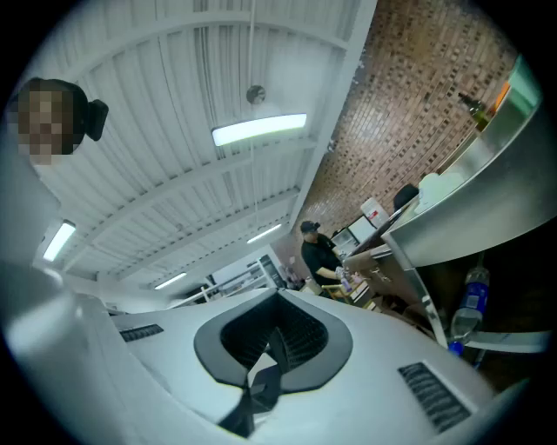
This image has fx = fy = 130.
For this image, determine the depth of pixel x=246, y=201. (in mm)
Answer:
4720 millimeters
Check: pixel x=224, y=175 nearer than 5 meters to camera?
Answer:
Yes
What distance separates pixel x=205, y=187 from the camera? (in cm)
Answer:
324.1 centimeters
